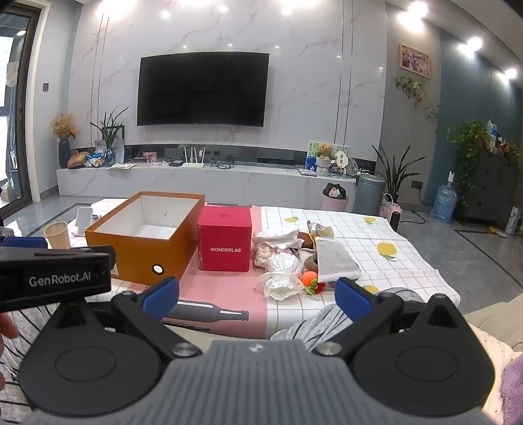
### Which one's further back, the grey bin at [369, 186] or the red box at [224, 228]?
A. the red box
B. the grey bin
B.

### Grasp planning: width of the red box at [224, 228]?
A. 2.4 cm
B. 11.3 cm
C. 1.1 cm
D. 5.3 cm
B.

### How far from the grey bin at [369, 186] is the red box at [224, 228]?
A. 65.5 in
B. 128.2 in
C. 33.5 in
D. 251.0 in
A.

